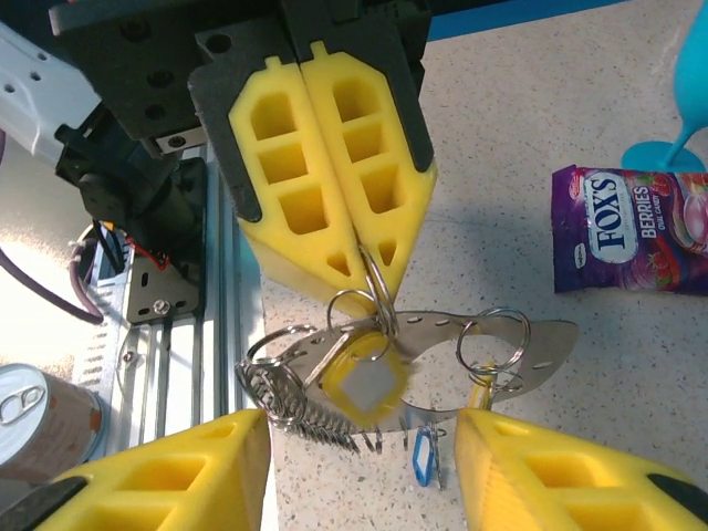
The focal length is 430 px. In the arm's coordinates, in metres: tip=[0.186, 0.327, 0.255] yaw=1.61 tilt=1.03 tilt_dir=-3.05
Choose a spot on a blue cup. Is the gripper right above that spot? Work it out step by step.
Blue cup: at (685, 112)
Where the gripper would land: (391, 509)
Gap right in the picture ≈ 0.256 m
Gap up in the picture ≈ 0.279 m
Picture right, in the arm's axes = (cos(yaw), sin(yaw)) = (cos(1.61), sin(1.61)) = (-0.039, 0.999)
Picture up, in the arm's axes = (-sin(yaw), cos(yaw)) = (-0.999, -0.039)
Move = gap right × picture right + gap up × picture up = 0.256 × (-0.039, 0.999) + 0.279 × (-0.999, -0.039) = (-0.289, 0.245) m
Goal = tip + move = (0.186, 0.327) + (-0.289, 0.245) = (-0.103, 0.572) m
Length of the move = √((-0.289)² + 0.245²) = 0.379 m
Lined up (within 0.02 m)? 0.379 ≥ 0.02, so no
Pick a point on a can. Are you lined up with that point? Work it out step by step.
Can: at (39, 427)
Where the gripper would land: (391, 509)
Gap right in the picture ≈ -0.230 m
Gap up in the picture ≈ 0.045 m
Picture right, in the arm's axes = (cos(yaw), sin(yaw)) = (cos(1.61), sin(1.61)) = (-0.039, 0.999)
Picture up, in the arm's axes = (-sin(yaw), cos(yaw)) = (-0.999, -0.039)
Move = gap right × picture right + gap up × picture up = -0.230 × (-0.039, 0.999) + 0.045 × (-0.999, -0.039) = (-0.036, -0.232) m
Goal = tip + move = (0.186, 0.327) + (-0.036, -0.232) = (0.150, 0.095) m
Length of the move = √((-0.036)² + (-0.232)²) = 0.235 m
Lined up (within 0.02 m)? 0.235 ≥ 0.02, so no
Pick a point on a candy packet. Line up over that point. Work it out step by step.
Candy packet: at (631, 228)
Where the gripper would land: (391, 509)
Gap right in the picture ≈ 0.209 m
Gap up in the picture ≈ 0.201 m
Picture right, in the arm's axes = (cos(yaw), sin(yaw)) = (cos(1.61), sin(1.61)) = (-0.039, 0.999)
Picture up, in the arm's axes = (-sin(yaw), cos(yaw)) = (-0.999, -0.039)
Move = gap right × picture right + gap up × picture up = 0.209 × (-0.039, 0.999) + 0.201 × (-0.999, -0.039) = (-0.209, 0.201) m
Goal = tip + move = (0.186, 0.327) + (-0.209, 0.201) = (-0.023, 0.528) m
Length of the move = √((-0.209)² + 0.201²) = 0.290 m
Lined up already (within 0.02 m)? 0.290 ≥ 0.02, so no
